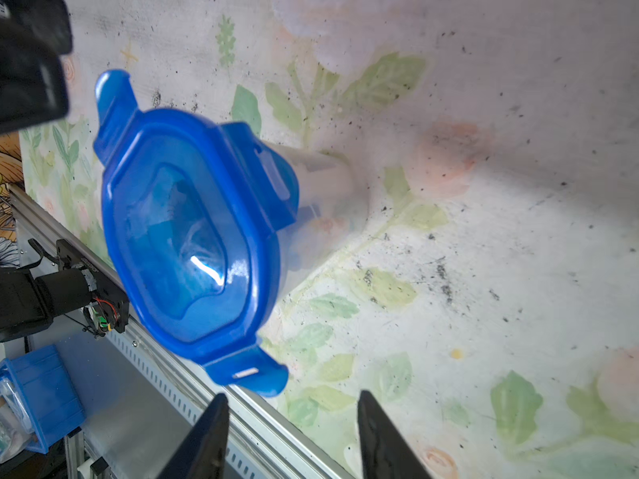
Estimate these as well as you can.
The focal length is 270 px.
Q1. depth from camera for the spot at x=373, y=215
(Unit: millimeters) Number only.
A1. 216

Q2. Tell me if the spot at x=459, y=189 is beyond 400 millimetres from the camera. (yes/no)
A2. no

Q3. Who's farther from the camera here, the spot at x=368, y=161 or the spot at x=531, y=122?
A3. spot at x=368, y=161

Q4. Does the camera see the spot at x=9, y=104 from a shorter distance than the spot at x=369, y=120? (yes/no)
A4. yes

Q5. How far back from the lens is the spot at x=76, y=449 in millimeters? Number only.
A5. 595

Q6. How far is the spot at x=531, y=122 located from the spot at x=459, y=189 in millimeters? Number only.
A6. 47

